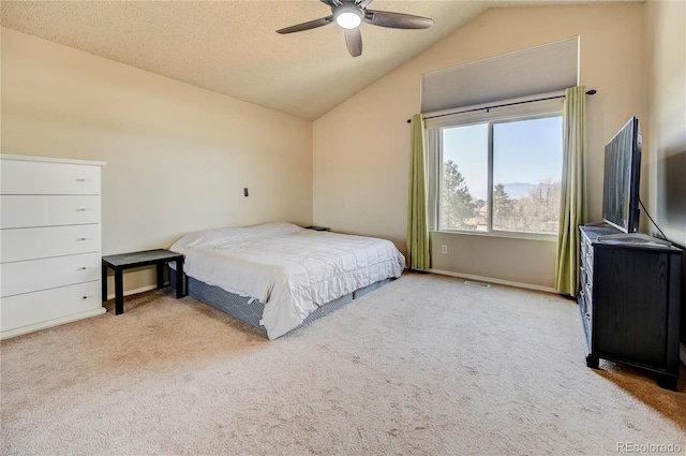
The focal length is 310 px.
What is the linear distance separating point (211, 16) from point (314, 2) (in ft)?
3.14

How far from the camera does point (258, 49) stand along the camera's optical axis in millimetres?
3436

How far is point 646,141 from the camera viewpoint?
2.87 meters

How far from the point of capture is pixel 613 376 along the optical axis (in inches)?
74.1

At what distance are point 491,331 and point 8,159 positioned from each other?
3.95 metres

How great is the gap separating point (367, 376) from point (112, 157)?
332 cm

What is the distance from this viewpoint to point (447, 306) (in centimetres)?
311

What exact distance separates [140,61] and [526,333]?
14.9 feet

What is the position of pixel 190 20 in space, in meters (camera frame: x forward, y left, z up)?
(2.84, 1.40, 1.90)

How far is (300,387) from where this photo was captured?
71.0 inches

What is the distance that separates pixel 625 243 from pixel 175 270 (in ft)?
12.9

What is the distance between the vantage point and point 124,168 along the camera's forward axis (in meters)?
3.33

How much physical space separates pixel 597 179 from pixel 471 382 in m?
2.74

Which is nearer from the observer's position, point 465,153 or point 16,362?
point 16,362

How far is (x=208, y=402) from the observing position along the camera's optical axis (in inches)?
65.4

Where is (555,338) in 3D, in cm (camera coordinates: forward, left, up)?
(240, -165, -85)

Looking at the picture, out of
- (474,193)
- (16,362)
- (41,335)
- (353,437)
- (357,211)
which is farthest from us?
(357,211)

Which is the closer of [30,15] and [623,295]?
[623,295]

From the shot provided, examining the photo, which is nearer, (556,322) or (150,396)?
(150,396)

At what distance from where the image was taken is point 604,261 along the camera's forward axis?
6.27 feet

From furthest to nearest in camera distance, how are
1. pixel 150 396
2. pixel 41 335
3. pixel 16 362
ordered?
pixel 41 335 → pixel 16 362 → pixel 150 396

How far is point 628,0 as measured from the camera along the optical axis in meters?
2.95

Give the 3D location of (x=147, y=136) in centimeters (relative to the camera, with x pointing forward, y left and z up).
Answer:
(350, 221, 103)
